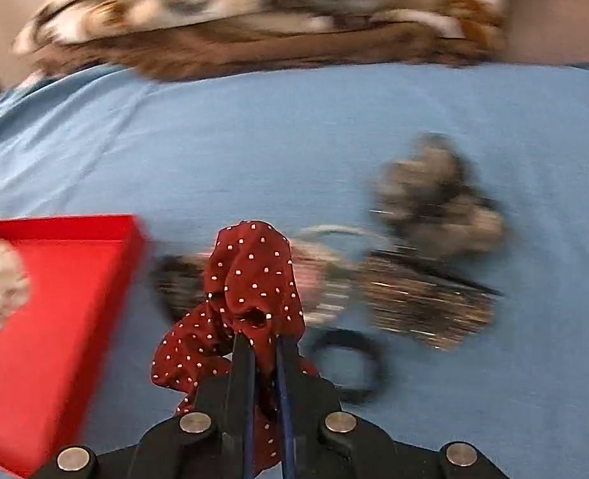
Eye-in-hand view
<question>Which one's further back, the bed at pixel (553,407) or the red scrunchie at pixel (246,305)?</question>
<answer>bed</answer>
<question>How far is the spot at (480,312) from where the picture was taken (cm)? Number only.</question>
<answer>23.4</answer>
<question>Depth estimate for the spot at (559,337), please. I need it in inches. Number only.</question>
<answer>8.8</answer>
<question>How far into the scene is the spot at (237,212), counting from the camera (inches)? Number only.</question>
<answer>13.7</answer>
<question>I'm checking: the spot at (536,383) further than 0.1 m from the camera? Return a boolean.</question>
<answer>true</answer>
